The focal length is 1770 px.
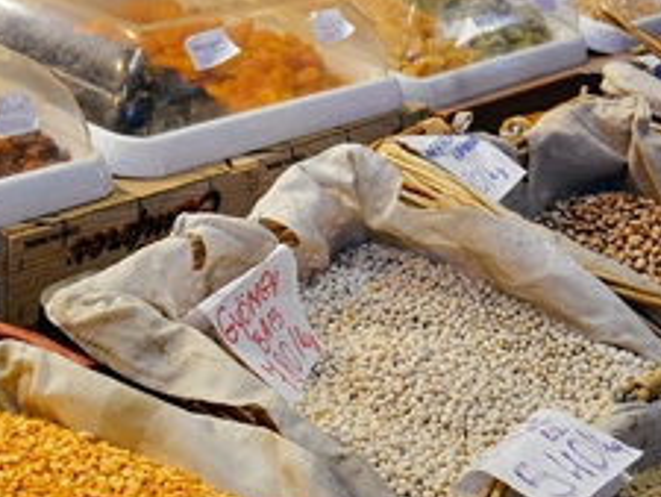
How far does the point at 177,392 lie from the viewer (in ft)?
6.58

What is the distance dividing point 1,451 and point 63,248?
583 millimetres

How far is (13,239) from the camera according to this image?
2.38 meters

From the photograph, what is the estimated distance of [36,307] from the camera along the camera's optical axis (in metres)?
2.44

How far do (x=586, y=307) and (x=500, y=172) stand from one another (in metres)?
0.38

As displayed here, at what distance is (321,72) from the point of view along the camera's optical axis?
3008 millimetres

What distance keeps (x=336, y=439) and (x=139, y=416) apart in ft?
0.74

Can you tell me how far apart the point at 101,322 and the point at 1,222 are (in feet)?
1.34

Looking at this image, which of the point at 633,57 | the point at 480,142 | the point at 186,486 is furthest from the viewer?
the point at 633,57

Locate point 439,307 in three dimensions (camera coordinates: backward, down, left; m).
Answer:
(-2.38, 0.08, -0.15)

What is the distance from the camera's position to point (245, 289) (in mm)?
2196

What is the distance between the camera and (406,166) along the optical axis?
260 cm

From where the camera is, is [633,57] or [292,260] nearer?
[292,260]

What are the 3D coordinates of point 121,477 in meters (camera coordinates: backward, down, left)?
(-1.89, 0.25, 0.22)

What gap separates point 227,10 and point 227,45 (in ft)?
0.50

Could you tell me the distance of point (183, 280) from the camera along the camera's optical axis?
2196mm

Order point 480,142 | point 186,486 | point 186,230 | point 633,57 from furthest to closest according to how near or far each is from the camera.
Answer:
point 633,57
point 480,142
point 186,230
point 186,486

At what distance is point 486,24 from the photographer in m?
3.39

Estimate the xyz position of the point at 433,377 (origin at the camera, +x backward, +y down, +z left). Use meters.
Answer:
(-2.21, 0.16, -0.13)

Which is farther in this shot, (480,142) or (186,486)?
(480,142)

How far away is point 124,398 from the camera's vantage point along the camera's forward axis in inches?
77.6

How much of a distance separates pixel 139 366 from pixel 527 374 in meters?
0.53
